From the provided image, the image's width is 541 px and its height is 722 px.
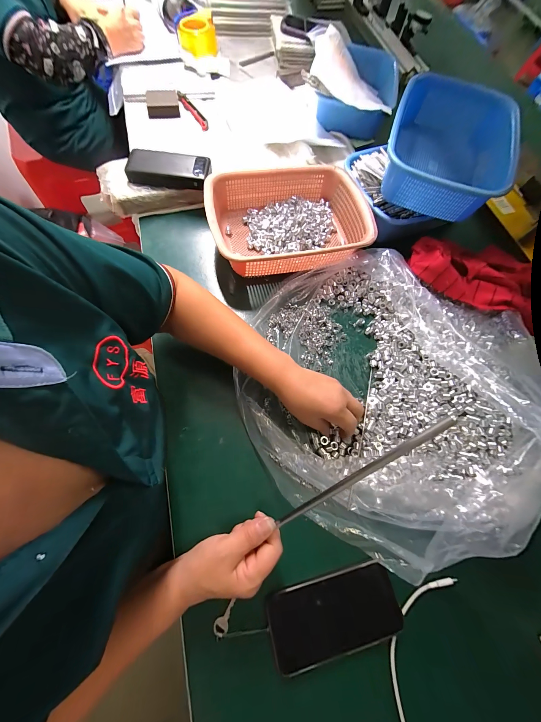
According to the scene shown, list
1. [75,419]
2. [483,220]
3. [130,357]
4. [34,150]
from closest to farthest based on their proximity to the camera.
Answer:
[75,419]
[130,357]
[483,220]
[34,150]

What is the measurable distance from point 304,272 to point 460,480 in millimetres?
408

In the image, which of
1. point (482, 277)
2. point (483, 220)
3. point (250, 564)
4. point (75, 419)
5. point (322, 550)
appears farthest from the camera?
point (483, 220)

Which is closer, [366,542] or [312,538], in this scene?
[366,542]

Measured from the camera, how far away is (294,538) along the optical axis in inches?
14.67

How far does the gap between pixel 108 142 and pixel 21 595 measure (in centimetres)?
117.4

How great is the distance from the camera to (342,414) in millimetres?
316

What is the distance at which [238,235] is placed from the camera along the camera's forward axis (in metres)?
0.495

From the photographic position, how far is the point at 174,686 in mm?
790

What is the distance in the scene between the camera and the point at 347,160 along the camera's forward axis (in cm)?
49.8

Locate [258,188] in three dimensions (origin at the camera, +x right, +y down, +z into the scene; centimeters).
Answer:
(-2.3, -34.7, 48.9)

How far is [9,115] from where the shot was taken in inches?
28.60

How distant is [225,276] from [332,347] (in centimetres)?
24.2

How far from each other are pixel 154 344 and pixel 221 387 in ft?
0.453

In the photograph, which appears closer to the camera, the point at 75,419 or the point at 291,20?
the point at 75,419

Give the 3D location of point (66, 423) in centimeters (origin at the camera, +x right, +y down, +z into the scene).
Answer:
(-13.0, 3.9, 15.4)

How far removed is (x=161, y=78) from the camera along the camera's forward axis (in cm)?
64.3

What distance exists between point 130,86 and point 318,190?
59.9 centimetres

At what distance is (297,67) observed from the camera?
0.716 m

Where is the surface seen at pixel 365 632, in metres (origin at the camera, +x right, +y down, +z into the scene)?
(0.117, 0.334, 0.299)

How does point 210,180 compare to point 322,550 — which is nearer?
point 322,550

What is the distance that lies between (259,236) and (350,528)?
51.2 centimetres

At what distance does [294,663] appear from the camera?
28.5 cm
